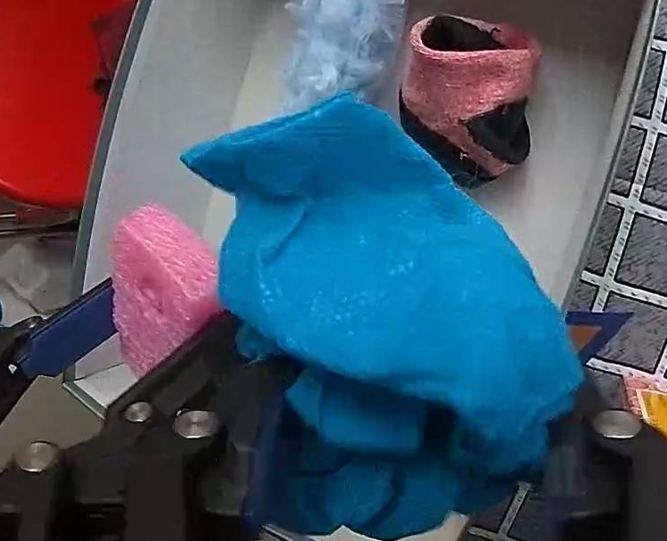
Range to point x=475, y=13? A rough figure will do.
24cm
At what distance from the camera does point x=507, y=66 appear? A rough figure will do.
20cm
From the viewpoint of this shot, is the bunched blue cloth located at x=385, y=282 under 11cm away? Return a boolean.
True
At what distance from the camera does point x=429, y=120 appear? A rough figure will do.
22cm
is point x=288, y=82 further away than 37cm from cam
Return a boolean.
False
